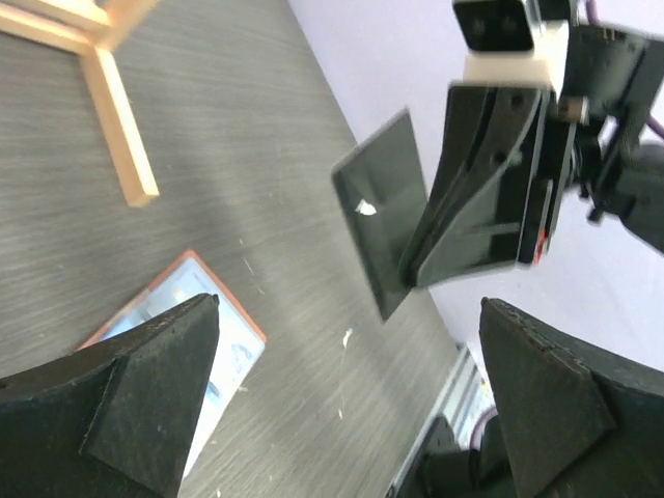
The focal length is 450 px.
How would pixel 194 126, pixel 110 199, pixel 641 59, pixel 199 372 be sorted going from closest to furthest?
1. pixel 199 372
2. pixel 641 59
3. pixel 110 199
4. pixel 194 126

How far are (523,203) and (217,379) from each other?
241 mm

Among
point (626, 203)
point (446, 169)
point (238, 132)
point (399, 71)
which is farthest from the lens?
point (399, 71)

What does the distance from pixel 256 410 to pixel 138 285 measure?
0.134 metres

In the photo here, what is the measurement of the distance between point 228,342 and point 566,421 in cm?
29.6

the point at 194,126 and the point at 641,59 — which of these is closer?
the point at 641,59

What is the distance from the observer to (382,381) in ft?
1.717

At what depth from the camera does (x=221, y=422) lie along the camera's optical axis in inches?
13.11

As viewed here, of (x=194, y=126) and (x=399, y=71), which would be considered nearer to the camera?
(x=194, y=126)

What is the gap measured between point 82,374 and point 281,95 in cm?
57.9

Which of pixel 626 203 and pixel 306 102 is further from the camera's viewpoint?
pixel 306 102

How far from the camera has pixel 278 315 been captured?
429mm

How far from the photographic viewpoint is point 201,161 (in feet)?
1.418

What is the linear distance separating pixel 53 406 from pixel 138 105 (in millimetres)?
382

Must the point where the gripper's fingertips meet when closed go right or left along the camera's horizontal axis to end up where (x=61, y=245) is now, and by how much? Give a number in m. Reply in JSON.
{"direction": "left", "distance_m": 0.179}

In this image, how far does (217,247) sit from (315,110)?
0.361 m

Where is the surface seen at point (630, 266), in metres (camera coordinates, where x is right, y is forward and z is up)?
(0.439, 0.632, -0.025)

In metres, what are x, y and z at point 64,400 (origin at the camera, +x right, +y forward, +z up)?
(-0.042, 0.072, -0.024)

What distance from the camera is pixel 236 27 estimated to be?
23.31 inches

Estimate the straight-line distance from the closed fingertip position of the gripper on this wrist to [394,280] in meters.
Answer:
0.069

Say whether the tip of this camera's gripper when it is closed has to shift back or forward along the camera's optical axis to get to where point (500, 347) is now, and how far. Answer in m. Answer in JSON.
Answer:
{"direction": "back", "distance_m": 0.025}

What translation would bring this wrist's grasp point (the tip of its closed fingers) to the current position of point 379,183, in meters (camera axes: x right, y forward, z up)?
(0.015, 0.040, 0.047)

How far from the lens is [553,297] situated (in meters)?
0.690

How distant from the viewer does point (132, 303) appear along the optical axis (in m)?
0.315

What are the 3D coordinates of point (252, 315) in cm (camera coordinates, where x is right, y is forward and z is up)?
(-7.0, 40.3, -6.0)

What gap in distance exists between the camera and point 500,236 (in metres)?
0.256

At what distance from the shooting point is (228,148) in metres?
0.473
